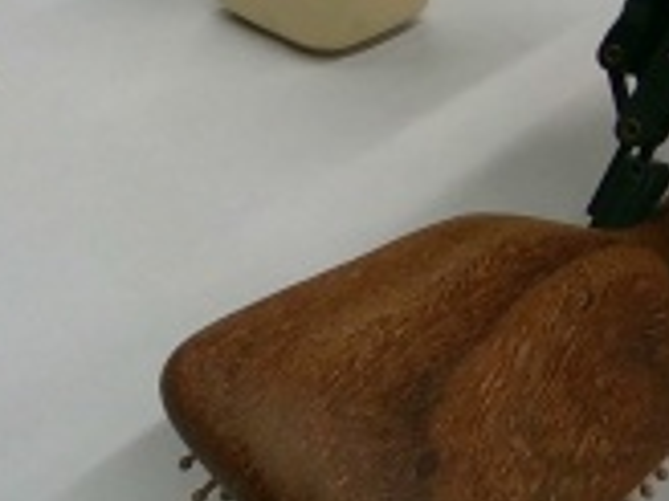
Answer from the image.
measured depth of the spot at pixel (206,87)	13.9 in
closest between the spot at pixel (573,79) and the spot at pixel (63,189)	the spot at pixel (63,189)
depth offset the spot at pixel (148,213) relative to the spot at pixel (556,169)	-1.7 in
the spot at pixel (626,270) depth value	8.7 in
